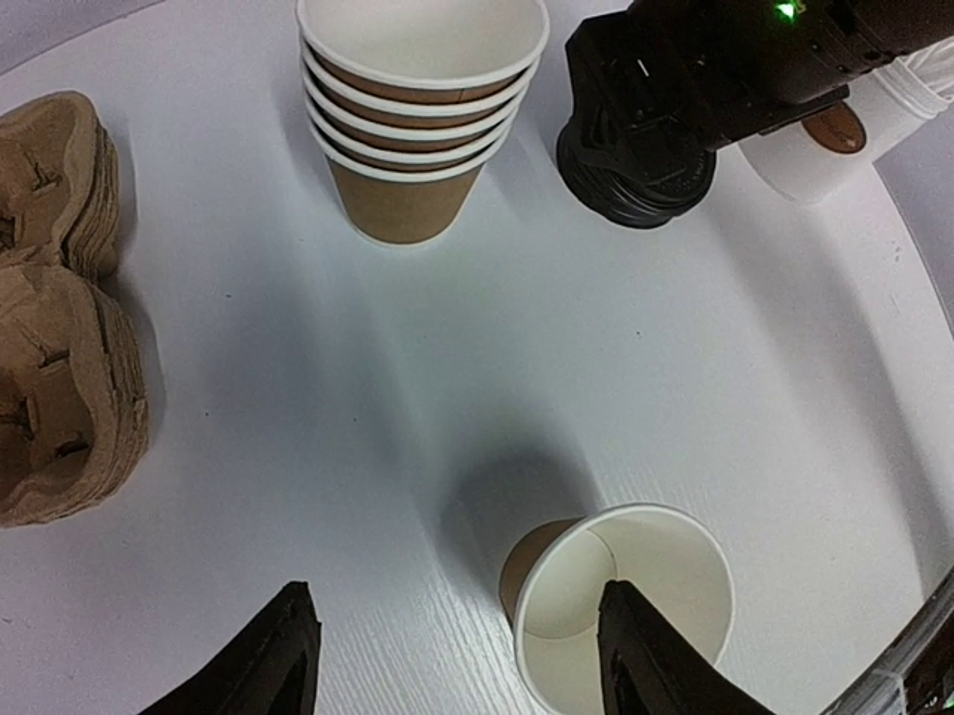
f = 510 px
Subtracting the camera distance of the brown logo from that of the top cup, is the result positive or negative?
Negative
Suppose the brown logo leans over sideways onto the top cup. Which side of the brown logo should be propped, right or left, camera's view?
Left
Which of the top cup or the brown logo could a straight wire from the camera reach only using the longer length?
The brown logo
Were the top cup swapped with the brown logo, would the top cup move toward the left side of the frame?
No
